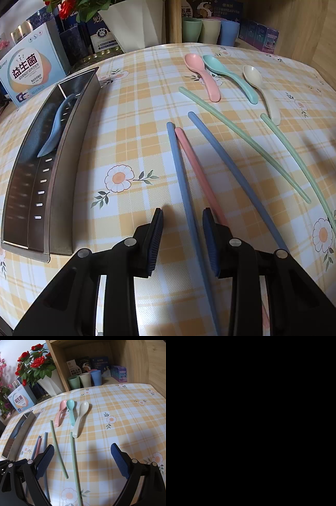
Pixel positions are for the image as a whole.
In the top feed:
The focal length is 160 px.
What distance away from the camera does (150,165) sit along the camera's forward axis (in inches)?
6.12

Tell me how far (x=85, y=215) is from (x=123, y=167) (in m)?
0.063

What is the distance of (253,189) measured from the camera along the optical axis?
0.133 m

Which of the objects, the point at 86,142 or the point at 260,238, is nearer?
the point at 260,238

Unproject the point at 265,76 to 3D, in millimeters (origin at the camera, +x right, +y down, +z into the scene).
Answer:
(196, -193, 245)

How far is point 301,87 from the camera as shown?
23.5 cm

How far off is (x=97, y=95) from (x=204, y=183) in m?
0.228

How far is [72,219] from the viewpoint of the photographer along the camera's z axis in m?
0.133

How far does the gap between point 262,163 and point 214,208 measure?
0.240 feet

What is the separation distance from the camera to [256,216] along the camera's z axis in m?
0.120

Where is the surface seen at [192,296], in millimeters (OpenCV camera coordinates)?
(16, 101, 93)

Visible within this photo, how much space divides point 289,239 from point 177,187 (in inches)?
4.72

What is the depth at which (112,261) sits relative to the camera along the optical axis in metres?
0.059

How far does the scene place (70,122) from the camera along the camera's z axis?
0.477 ft

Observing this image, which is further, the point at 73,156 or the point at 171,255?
the point at 73,156

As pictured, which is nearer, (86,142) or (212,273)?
(212,273)

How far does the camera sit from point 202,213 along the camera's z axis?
123 mm
